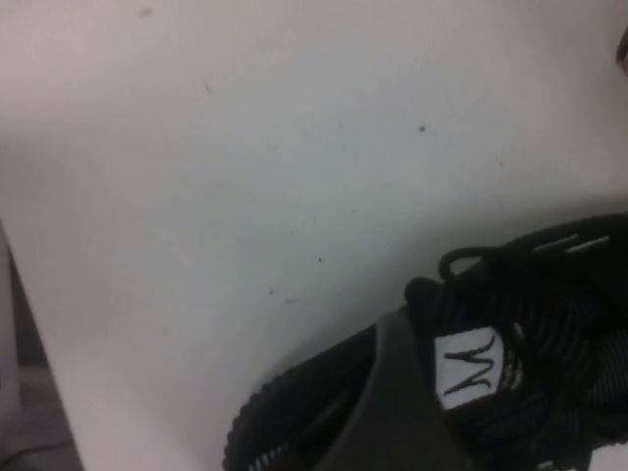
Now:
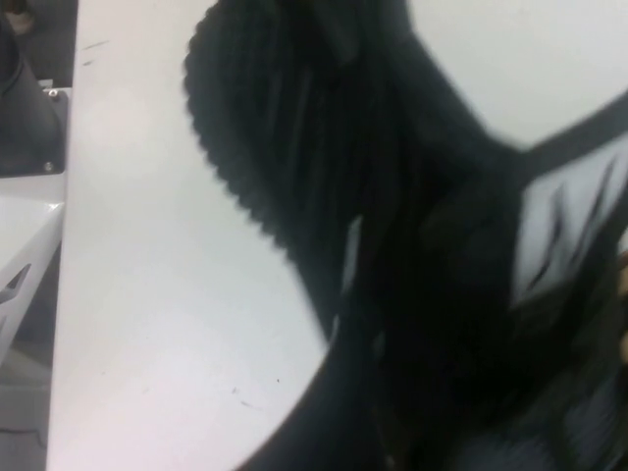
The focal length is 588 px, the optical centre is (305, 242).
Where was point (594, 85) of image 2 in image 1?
out of view
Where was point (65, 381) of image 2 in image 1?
[59, 365]
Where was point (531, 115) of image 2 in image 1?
out of view
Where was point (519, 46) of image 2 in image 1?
out of view
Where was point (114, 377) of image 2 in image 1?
[115, 337]
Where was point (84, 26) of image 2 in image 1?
out of view
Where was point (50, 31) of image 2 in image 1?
out of view
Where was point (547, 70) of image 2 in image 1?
out of view
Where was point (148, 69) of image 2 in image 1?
out of view
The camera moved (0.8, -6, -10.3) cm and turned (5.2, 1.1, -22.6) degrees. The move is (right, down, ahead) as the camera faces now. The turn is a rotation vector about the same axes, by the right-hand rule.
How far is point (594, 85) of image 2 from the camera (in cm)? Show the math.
Same point in image 1: out of view, so can't triangulate
Estimated depth ≈ 53.7 cm
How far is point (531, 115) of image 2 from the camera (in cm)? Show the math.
Same point in image 1: out of view, so can't triangulate
Estimated depth ≈ 52.3 cm
